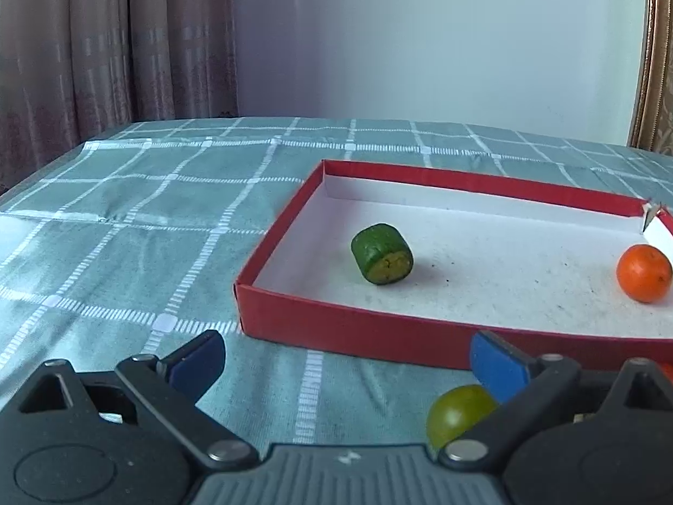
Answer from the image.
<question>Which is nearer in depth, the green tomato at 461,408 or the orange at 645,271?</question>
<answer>the green tomato</answer>
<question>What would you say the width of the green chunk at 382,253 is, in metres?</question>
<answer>0.031 metres</answer>
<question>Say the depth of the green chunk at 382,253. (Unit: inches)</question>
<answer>9.2 inches</answer>
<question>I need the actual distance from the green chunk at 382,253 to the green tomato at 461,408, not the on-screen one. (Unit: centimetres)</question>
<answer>11.3 centimetres</answer>
